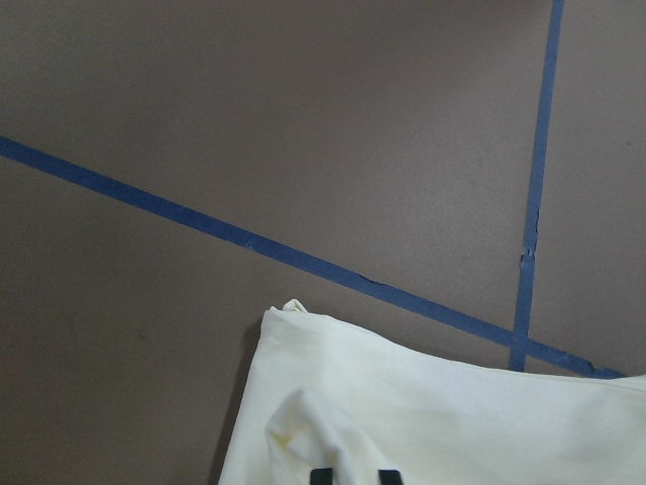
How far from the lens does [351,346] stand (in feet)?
0.805

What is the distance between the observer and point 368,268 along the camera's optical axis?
267 millimetres

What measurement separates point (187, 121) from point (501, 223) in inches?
8.05

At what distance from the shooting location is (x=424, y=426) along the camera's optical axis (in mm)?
240

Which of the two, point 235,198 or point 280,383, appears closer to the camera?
point 280,383

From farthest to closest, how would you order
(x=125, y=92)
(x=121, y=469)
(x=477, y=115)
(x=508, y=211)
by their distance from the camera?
(x=477, y=115)
(x=508, y=211)
(x=125, y=92)
(x=121, y=469)

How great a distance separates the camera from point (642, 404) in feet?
0.894

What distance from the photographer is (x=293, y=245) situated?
0.261 meters

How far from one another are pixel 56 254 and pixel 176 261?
5.7 centimetres

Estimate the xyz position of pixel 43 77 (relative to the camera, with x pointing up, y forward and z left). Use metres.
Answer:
(0.095, 0.265, 0.158)

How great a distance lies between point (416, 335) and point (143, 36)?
0.243m

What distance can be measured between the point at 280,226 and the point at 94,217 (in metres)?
0.096

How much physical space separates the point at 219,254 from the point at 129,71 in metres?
0.127

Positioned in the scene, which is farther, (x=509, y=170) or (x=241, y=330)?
(x=509, y=170)

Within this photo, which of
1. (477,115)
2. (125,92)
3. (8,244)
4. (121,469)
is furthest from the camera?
(477,115)

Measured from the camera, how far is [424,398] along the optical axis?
9.65 inches

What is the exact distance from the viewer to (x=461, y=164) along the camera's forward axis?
310 millimetres

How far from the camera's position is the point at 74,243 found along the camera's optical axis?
0.236 m

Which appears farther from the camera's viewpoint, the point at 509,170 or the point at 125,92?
the point at 509,170

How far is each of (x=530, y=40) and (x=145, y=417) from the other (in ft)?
1.244

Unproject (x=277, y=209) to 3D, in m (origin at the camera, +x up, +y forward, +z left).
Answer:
(0.020, 0.267, 0.026)

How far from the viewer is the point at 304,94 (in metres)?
0.300

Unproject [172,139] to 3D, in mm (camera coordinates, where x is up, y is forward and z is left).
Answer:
(60, 269, 87)
